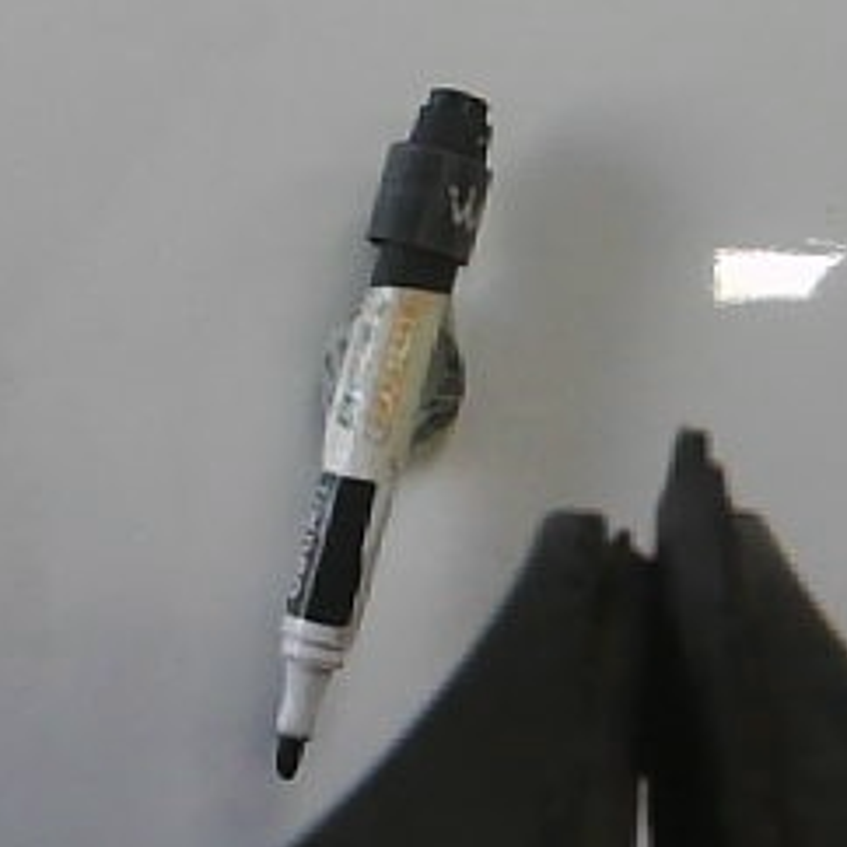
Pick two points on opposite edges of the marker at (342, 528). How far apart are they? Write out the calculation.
Physical size ≈ 14.2 cm
Edges: (278, 772), (459, 92)
Size in the image = √((459 - 278)² + (772 - 92)²) = 704 px
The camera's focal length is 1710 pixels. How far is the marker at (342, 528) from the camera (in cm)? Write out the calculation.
Distance from the camera = focal length × physical size / size in the image = 1710 × 14.2 / 704 = 34.5 cm
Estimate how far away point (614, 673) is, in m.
0.103
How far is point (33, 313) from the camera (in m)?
0.365
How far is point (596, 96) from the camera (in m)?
0.374
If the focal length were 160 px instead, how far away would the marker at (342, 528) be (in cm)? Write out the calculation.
Distance from the camera = focal length × physical size / size in the image = 160 × 14.2 / 704 = 3.2 cm
